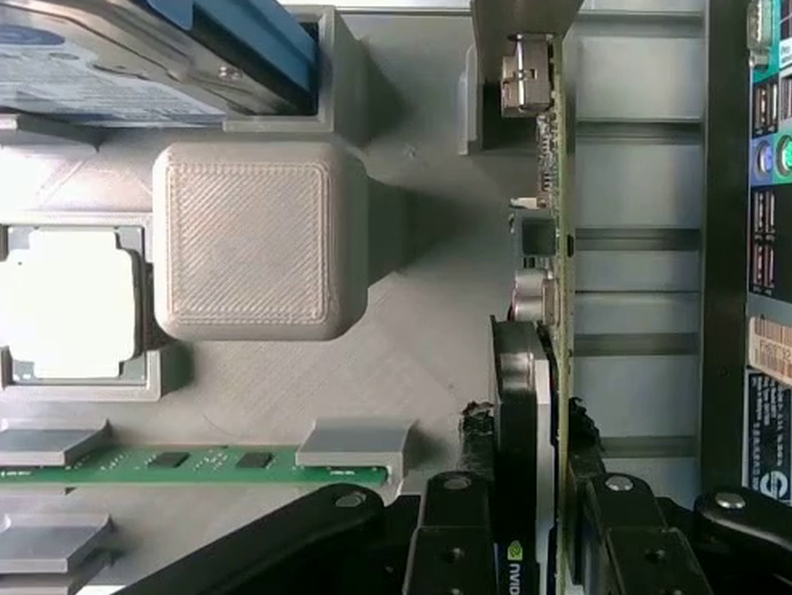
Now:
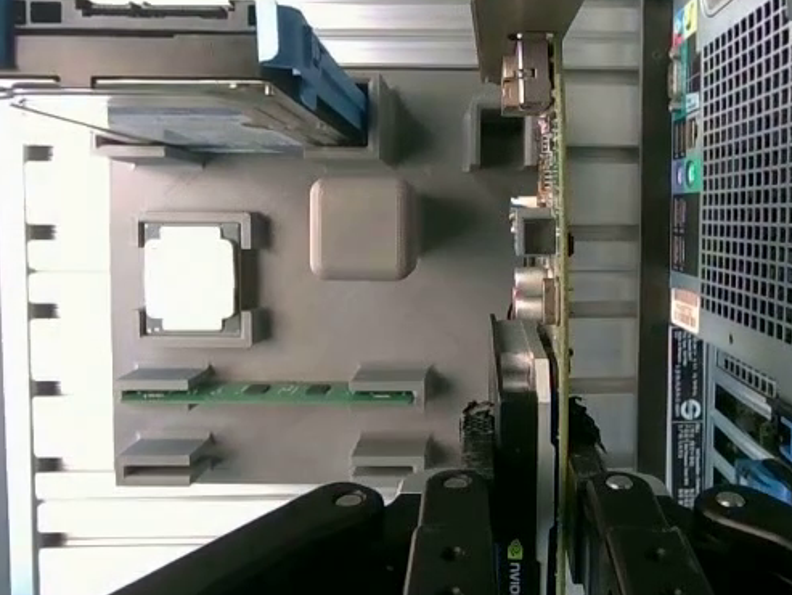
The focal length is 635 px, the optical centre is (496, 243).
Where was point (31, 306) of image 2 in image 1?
out of view
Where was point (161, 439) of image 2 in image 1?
[38, 528]
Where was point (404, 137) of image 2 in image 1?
[376, 108]
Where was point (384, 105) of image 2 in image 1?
[345, 59]
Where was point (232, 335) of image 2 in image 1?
[133, 383]
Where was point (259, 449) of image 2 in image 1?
[177, 538]
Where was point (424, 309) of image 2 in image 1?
[405, 345]
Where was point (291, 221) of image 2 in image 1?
hidden
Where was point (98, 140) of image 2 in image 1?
out of view
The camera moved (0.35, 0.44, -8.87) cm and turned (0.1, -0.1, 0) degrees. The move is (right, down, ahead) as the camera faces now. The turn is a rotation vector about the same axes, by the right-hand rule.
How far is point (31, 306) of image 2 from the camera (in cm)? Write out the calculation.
Match in image 1: out of view, so can't triangulate
Estimated depth ≈ 32.3 cm
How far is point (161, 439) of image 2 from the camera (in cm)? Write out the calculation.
Match in image 1: (38, 528)
Lens distortion: small
Without the rotation = (38, 528) rotated by (-0.1, 0.1, 0) degrees = (39, 529)
Parallax in x = 39 − 161 = -122 px
Pixels from centre = 39 − 496 = -457 px
Depth = (focal length × move right − pixels from centre × move ahead) ÷ parallax = (635 × 0.35 − (-457) × (-8.87)) ÷ (-122) = (222.25 − 4053.59) ÷ (-122) = -3831.34 ÷ (-122) = 31.4 cm
